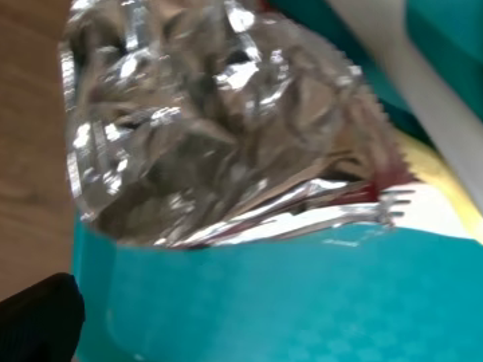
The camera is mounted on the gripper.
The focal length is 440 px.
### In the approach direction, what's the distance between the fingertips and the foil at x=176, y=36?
Still 39 mm.

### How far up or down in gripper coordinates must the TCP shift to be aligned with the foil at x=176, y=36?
Move 48 mm up.

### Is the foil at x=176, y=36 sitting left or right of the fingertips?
Going by the photo, left.

